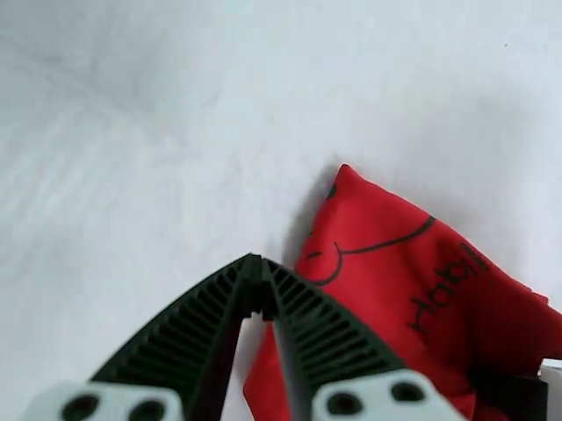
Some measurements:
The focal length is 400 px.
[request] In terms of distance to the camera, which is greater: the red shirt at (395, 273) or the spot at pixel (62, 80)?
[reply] red shirt at (395, 273)
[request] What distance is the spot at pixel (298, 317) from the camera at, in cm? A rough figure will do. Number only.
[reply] 10
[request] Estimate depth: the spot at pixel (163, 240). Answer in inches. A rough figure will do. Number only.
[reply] 8
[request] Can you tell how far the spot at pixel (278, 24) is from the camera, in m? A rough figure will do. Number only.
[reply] 0.20
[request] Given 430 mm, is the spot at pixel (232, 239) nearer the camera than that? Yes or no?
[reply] yes
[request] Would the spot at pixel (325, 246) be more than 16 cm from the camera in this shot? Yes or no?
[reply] yes
